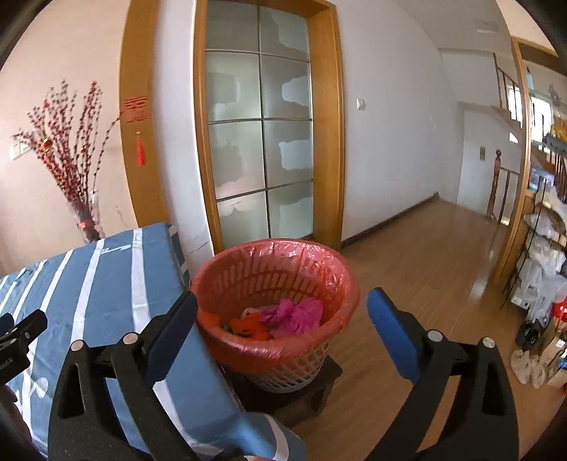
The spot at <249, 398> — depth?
The spot at <249, 398> sits about 0.38 m away.
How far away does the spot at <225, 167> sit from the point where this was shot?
Somewhere near 1.35 m.
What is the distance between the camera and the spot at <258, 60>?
I'd estimate 1.16 m.
